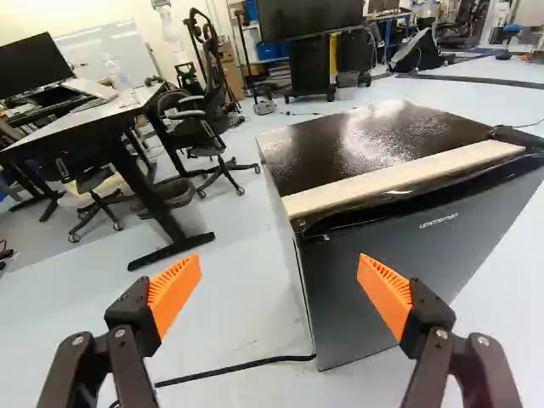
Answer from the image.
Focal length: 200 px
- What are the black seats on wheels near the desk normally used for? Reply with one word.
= Sitting
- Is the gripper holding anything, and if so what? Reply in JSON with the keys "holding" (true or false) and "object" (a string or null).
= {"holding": false, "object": null}
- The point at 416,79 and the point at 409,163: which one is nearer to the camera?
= point at 409,163
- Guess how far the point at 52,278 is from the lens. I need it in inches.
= 51.1
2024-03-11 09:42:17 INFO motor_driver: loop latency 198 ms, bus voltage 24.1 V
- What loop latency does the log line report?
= 198 ms
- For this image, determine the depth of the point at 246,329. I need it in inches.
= 35.8
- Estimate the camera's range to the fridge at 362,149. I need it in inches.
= 16.3
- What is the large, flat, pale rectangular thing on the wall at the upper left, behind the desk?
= A whiteboard
